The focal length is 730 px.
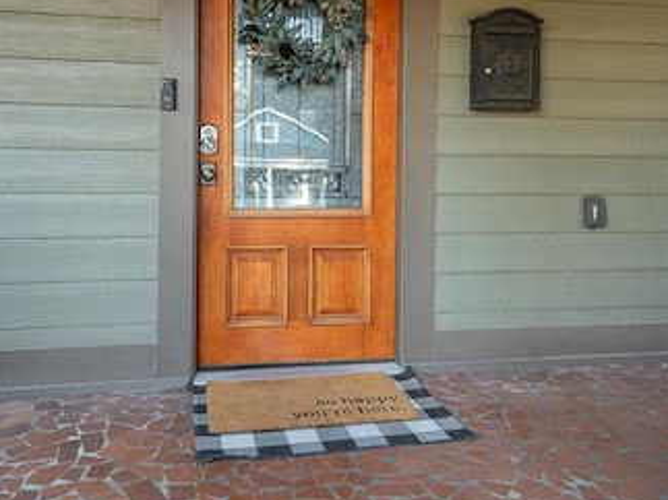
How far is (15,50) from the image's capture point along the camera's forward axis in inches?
112

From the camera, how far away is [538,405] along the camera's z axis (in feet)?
9.56

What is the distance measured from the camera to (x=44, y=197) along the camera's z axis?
9.60 feet

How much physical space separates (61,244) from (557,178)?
221 centimetres

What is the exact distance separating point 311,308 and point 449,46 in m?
1.33

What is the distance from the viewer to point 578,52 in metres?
3.34

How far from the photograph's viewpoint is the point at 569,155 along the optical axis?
3.38 m

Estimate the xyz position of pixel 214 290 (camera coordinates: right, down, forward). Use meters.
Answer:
(-0.52, 0.17, 3.19)

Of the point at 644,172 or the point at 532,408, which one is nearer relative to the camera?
the point at 532,408

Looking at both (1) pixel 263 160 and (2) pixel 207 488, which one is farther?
(1) pixel 263 160

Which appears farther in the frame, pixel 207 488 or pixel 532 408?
pixel 532 408

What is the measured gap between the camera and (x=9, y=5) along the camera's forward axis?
2818 millimetres

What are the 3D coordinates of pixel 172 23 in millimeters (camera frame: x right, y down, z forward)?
(-661, -931, 2960)

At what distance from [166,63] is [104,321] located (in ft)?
3.60

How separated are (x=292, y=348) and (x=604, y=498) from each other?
154cm

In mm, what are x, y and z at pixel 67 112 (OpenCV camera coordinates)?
(-1073, -555, 2911)

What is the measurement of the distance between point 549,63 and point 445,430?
69.1 inches

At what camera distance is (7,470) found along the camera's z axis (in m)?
2.27

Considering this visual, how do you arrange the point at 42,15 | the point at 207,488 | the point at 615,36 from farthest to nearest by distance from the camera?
the point at 615,36, the point at 42,15, the point at 207,488

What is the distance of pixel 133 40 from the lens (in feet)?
9.65

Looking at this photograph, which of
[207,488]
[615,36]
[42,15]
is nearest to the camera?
[207,488]

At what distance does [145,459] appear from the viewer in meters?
2.37

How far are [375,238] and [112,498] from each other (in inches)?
65.1
